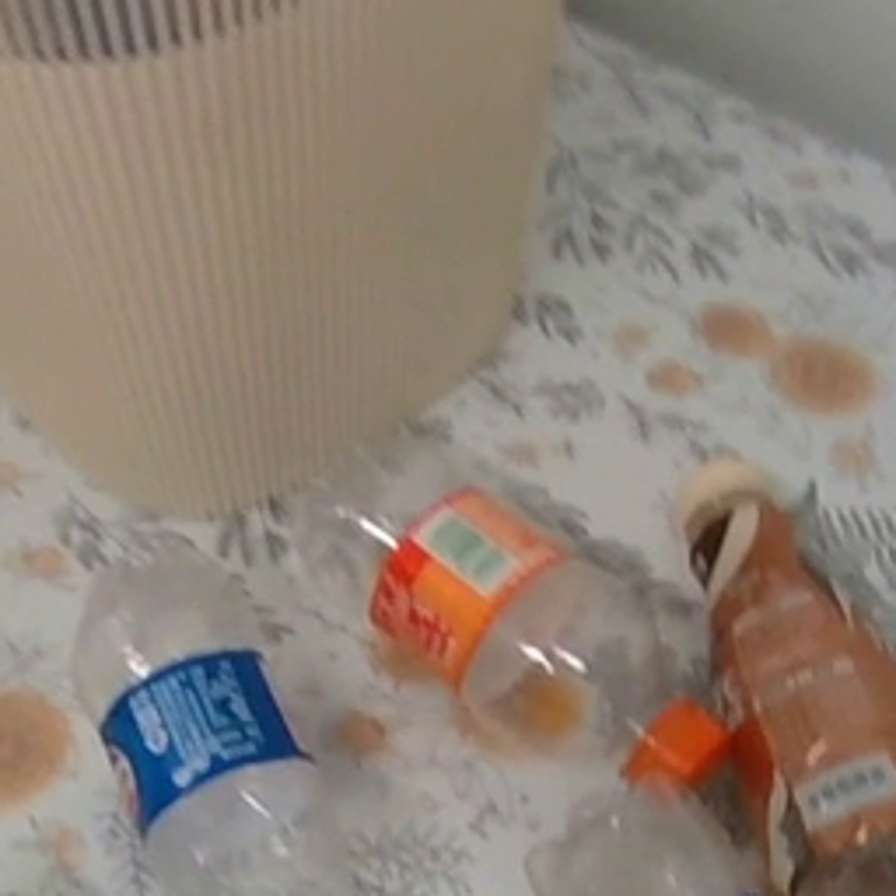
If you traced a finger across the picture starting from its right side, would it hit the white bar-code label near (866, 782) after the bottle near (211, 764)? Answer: no
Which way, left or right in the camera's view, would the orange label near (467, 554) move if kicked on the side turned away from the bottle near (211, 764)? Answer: left
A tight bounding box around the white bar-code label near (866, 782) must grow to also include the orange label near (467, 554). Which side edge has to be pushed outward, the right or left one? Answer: left
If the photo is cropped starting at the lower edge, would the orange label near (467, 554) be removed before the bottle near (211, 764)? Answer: no
